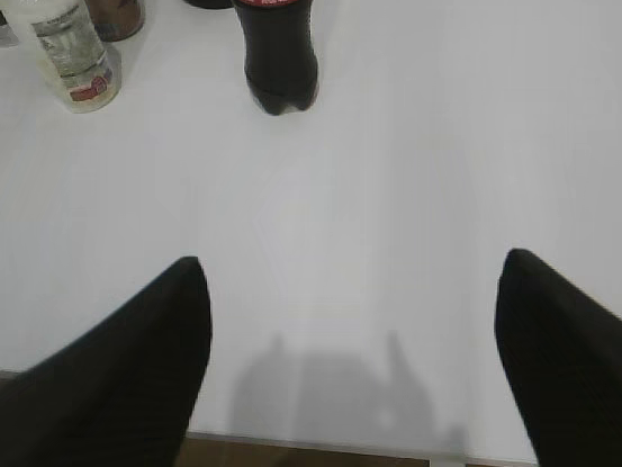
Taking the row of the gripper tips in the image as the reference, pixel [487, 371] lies below it.
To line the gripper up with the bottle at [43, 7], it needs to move 20.4 cm to the left.
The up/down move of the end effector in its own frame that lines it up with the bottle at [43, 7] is 2.6 cm up.
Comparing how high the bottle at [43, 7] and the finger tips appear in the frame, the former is higher.
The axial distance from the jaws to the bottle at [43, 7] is 29.3 cm.
